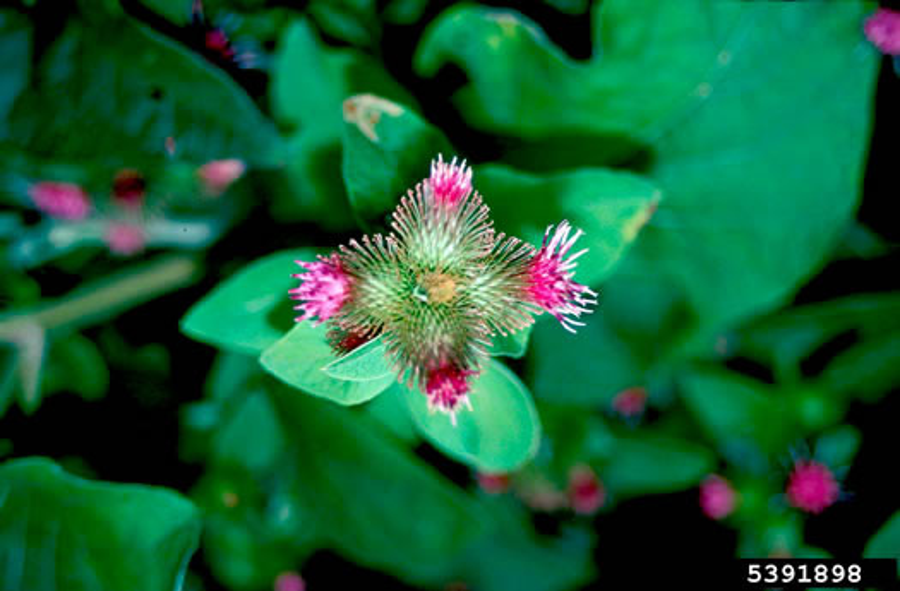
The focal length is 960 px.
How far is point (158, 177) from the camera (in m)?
0.207
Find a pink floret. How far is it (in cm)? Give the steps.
Position in the image: (559, 278)
Opposite edges: (551, 226), (570, 331)
Apparent size = sqrt((570 - 551)**2 + (331 - 226)**2) = 107 px
Actual size ~ 1.7 cm
Depth = focal length * actual size / apparent size = 960 * 1.7 / 107 = 15.3 cm
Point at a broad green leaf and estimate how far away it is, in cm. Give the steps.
Position in the image: (138, 101)
Opposite edges: (31, 88), (271, 125)
Apparent size = sqrt((271 - 31)**2 + (125 - 88)**2) = 243 px
Actual size ~ 4.9 cm
Depth = focal length * actual size / apparent size = 960 * 4.9 / 243 = 19.4 cm
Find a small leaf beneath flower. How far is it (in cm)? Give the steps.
Position in the image: (486, 422)
Opposite edges: (410, 411), (539, 427)
Apparent size = sqrt((539 - 410)**2 + (427 - 411)**2) = 130 px
Actual size ~ 2.3 cm
Depth = focal length * actual size / apparent size = 960 * 2.3 / 130 = 17.0 cm
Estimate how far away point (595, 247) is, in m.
0.173
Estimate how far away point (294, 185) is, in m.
0.205
